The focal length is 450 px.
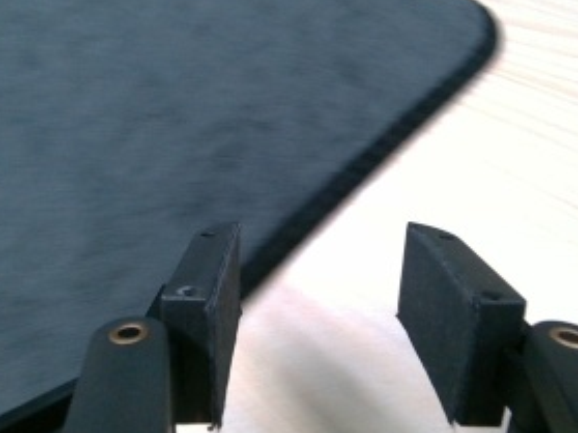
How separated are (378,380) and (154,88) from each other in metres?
0.162

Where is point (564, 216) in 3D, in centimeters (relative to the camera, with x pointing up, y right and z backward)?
(0.0, 9.6, -15.9)

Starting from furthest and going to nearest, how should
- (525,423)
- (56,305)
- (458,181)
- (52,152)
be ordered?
(52,152) → (458,181) → (56,305) → (525,423)

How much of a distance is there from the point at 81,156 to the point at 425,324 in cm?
15.9

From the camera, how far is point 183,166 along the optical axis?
0.595 ft

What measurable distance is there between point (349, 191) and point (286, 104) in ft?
0.179

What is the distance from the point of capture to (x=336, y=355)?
0.445ft

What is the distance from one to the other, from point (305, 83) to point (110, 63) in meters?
0.100

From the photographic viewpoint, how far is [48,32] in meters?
0.244

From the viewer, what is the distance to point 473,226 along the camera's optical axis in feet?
0.521

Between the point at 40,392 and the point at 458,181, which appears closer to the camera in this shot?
the point at 40,392

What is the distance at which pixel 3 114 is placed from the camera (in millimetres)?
206

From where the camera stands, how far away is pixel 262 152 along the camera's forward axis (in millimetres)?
184

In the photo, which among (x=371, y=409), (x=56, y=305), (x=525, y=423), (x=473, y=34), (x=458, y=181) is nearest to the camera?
(x=525, y=423)

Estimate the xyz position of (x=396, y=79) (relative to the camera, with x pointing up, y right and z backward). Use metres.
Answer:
(0.062, 0.048, -0.205)

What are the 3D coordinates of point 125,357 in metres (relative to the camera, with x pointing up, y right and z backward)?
(-0.020, -0.023, -0.062)

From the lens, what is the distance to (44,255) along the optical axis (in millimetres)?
161

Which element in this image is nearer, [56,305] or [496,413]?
[496,413]

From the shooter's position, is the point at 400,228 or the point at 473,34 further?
the point at 473,34

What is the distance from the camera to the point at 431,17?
231 mm

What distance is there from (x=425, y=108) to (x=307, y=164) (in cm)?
5.8

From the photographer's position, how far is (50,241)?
16.4 cm

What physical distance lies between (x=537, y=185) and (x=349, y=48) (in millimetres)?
107
